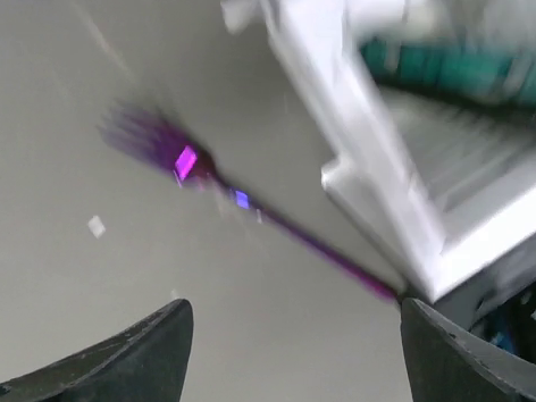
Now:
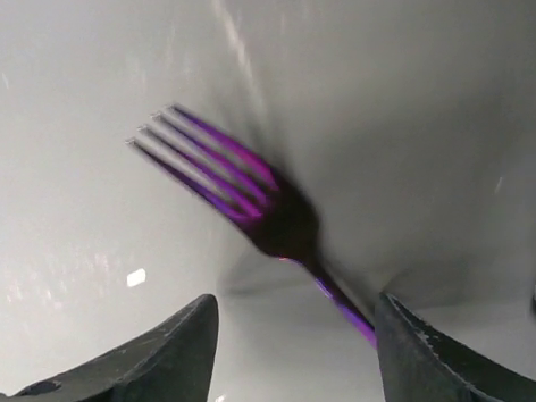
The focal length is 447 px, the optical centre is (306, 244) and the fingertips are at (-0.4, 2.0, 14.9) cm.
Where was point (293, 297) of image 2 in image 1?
[223, 214]
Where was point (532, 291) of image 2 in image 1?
[322, 184]
